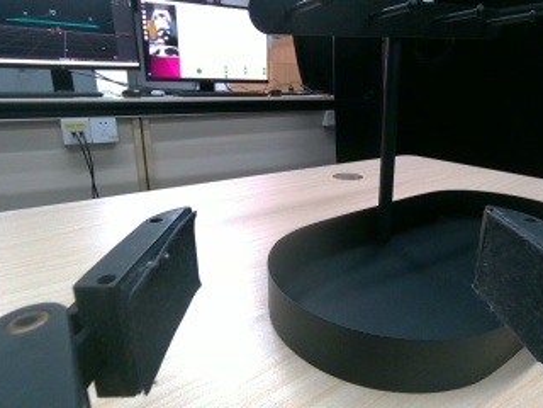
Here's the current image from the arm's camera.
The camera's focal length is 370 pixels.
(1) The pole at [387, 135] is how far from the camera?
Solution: About 11.9 inches
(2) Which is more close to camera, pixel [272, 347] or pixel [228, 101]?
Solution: Pixel [272, 347]
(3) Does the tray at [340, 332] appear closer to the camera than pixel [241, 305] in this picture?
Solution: Yes
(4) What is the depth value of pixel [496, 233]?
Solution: About 3.4 inches
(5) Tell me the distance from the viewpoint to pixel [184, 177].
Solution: About 59.9 inches
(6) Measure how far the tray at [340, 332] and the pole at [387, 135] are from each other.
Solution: About 7.4 inches
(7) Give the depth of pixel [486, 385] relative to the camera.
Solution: About 6.6 inches
